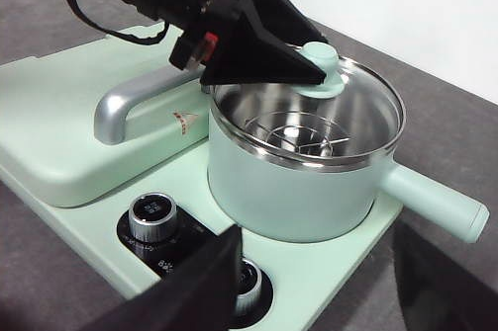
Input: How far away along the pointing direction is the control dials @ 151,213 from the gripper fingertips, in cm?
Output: about 18.1cm
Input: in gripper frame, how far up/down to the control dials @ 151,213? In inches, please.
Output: down by 4.1in
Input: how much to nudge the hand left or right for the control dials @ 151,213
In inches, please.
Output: left by 4.8in
